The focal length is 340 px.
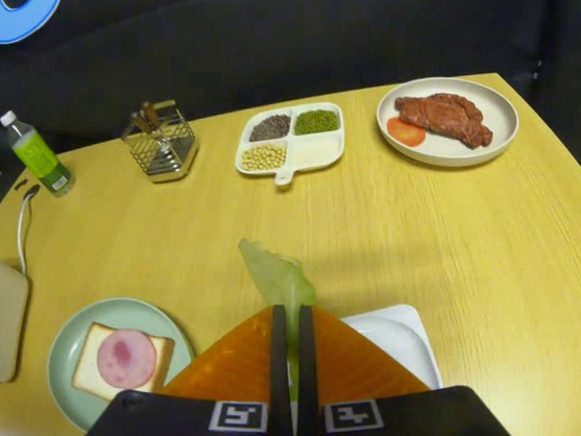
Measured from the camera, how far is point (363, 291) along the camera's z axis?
0.325 metres

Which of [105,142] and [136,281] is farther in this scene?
[105,142]

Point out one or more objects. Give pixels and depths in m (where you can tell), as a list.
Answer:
- pale green leaf (275,274)
- wire holder (161,141)
- white tray (397,341): 0.264 m
- wooden tabletop (455,258): 0.321 m
- light green plate (69,352): 0.316 m
- green bottle (38,153): 0.519 m

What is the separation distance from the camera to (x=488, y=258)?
0.308 m

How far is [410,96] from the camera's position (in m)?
0.499

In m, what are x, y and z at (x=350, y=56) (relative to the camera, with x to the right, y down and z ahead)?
(0.118, -0.356, 0.588)

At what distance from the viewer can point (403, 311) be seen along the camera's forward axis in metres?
0.285

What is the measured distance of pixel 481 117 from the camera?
41.8 cm

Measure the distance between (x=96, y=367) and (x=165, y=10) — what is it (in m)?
0.654

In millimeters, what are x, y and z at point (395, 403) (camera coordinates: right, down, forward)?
(26, 55, 72)

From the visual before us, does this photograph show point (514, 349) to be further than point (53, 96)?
No

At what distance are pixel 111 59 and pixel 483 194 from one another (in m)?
0.724

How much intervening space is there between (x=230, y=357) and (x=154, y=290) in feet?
1.032

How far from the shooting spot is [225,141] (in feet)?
1.923

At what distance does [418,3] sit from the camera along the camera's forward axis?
488mm

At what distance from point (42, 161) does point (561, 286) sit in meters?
0.825

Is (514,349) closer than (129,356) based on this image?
Yes

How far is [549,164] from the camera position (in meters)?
0.361
